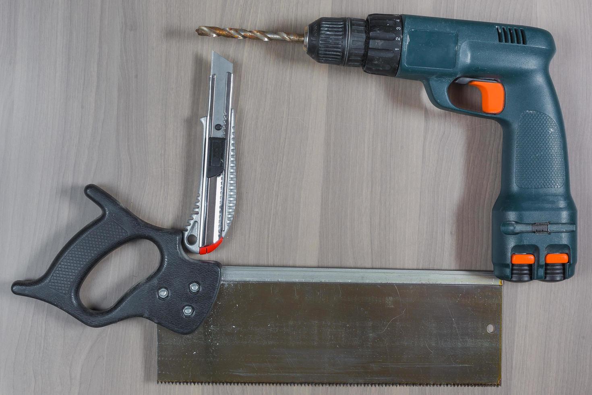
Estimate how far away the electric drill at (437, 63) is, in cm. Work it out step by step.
Opposite edges: (241, 29), (554, 280)
True size ≈ 32.7 cm
Apparent size = √((554 − 241)² + (280 − 29)²) = 401 px
Focal length ≈ 810 px
Depth = focal length × true size ÷ apparent size = 810 × 32.7 ÷ 401 = 66.1 cm
